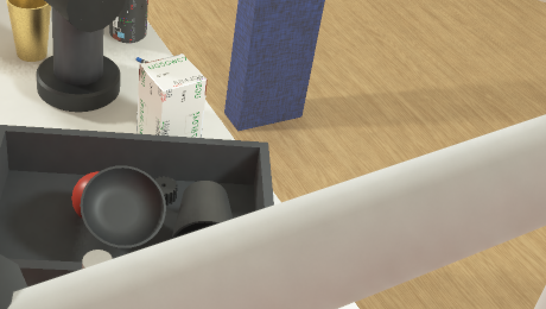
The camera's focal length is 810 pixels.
### Need to know the nearer one: the bowl at (122,207) or the cup at (29,24). Use a full sentence.
In the depth comparison of the bowl at (122,207) and the cup at (29,24), the closer one is the bowl.

### From the camera, how far is the surface at (23,35)? Round it. Use a full sentence.
From where the picture was taken, the surface at (23,35) is about 133 centimetres away.

### depth of the surface at (48,151)
Round it. Use a full sentence.
From where the picture was taken, the surface at (48,151) is about 114 centimetres away.

### Estimate how far the surface at (100,134) lies from the cup at (29,24) in the physical scene. Round it. Use a full sentence.
A straight line from the cup at (29,24) to the surface at (100,134) would be 31 centimetres long.

### Estimate the true distance between the surface at (48,151) and the bowl at (122,207). Round it. Use a full sentence.
In the real scene, the surface at (48,151) and the bowl at (122,207) are separated by 16 centimetres, point to point.

